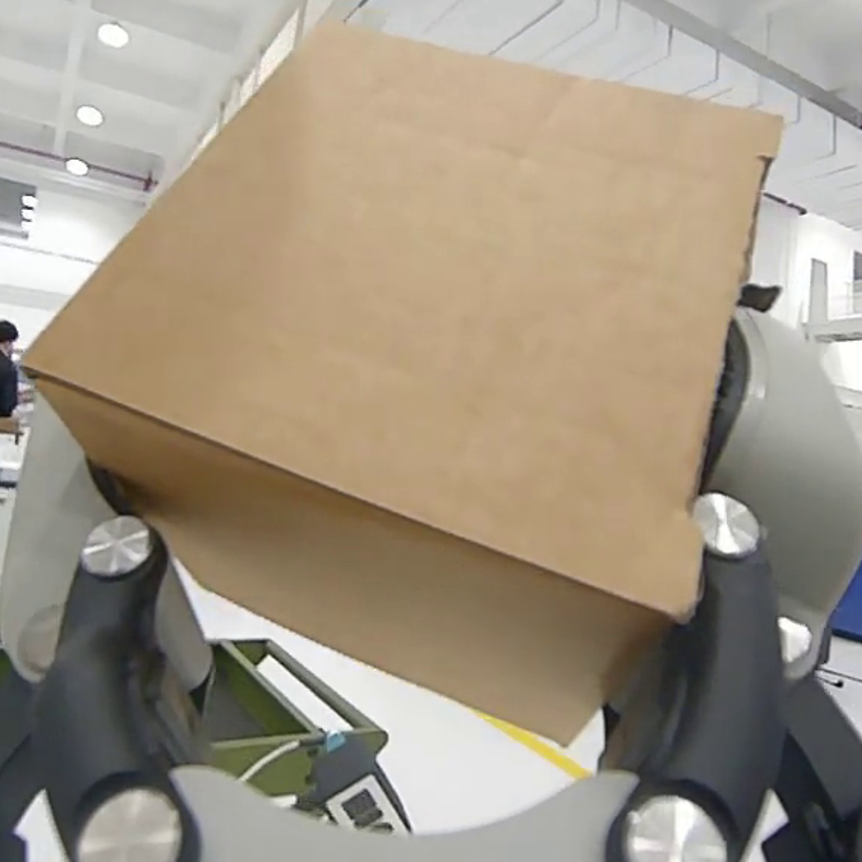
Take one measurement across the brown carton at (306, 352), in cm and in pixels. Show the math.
Real span ≈ 7.7 cm
Edge pixels: (69, 303), (704, 435)
Span in the image = sqrt((704 - 69)^2 + (435 - 303)^2) = 649 px
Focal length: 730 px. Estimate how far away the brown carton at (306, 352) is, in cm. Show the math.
Distance = focal length * real span / span in the image = 730 * 7.7 / 649 = 8.7 cm
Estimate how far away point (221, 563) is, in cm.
11.0
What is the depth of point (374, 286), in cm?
9.0
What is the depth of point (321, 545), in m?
0.087
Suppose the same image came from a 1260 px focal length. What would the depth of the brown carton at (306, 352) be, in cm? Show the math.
Distance = focal length * real span / span in the image = 1260 * 7.7 / 649 = 14.9 cm
